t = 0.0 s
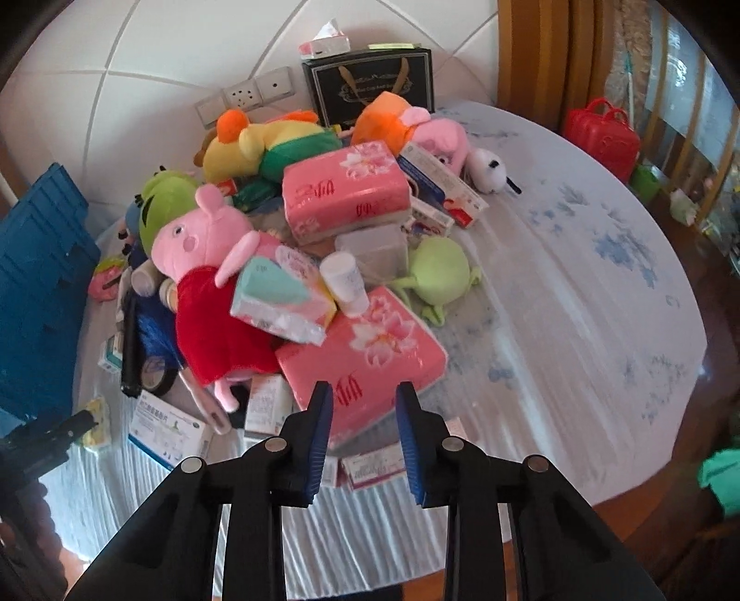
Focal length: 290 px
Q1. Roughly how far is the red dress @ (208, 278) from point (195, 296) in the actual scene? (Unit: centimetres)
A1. 2.0 cm

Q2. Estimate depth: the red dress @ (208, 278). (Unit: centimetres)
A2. 22.3 cm

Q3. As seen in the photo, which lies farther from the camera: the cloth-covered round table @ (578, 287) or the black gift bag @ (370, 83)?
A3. the black gift bag

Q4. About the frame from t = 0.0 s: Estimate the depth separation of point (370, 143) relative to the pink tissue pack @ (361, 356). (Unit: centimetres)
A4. 5.0 cm

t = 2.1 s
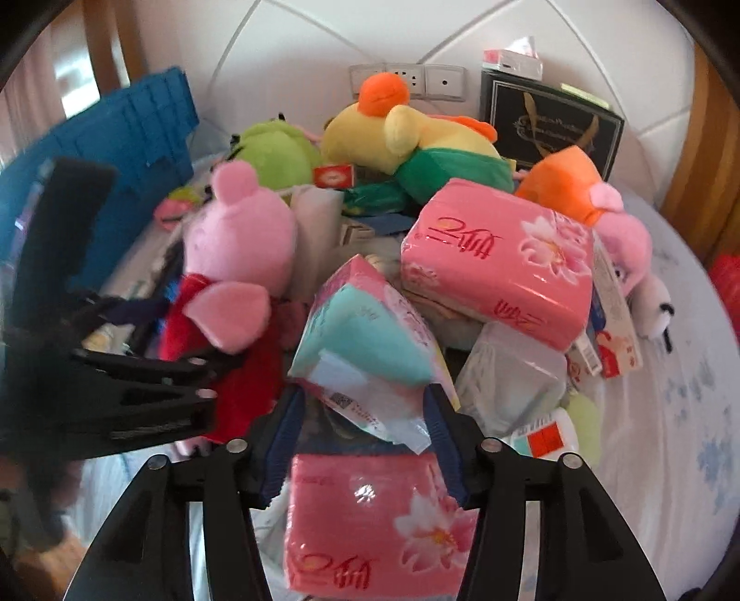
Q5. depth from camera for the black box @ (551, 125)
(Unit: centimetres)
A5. 34.1 cm

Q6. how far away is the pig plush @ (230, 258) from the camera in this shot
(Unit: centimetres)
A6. 15.8 cm

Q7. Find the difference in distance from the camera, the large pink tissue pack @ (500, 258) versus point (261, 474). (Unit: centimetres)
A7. 7.1 cm

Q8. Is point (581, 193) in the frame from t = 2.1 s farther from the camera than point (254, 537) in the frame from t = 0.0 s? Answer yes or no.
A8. yes

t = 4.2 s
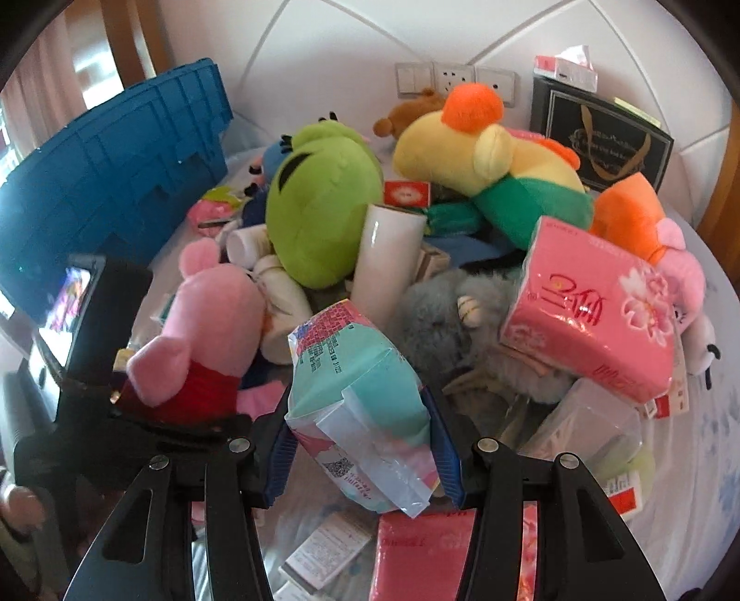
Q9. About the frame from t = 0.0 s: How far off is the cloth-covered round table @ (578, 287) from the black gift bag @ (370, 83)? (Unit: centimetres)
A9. 56.8 cm

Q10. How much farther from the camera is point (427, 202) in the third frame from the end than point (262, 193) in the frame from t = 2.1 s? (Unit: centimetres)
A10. 18.4 cm

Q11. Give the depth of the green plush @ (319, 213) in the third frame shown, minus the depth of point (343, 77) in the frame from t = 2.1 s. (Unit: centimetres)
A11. -29.3 cm

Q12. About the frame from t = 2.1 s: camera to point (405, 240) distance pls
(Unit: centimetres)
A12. 15.7 cm

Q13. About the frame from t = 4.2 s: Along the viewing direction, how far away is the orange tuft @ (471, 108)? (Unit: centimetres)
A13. 14.1 cm

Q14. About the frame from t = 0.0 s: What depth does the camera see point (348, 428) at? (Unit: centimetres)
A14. 19.0 cm

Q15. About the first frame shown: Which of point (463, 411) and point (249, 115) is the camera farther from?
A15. point (249, 115)

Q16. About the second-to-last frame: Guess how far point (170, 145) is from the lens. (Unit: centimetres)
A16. 41.6 cm

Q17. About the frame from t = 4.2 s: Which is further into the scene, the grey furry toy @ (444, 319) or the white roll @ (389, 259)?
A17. the white roll

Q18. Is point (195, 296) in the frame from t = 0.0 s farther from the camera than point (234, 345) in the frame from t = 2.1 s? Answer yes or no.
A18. yes

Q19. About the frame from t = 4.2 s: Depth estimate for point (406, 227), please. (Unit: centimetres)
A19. 19.0 cm

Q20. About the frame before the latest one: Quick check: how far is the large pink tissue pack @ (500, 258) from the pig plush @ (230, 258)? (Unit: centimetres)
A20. 15.6 cm

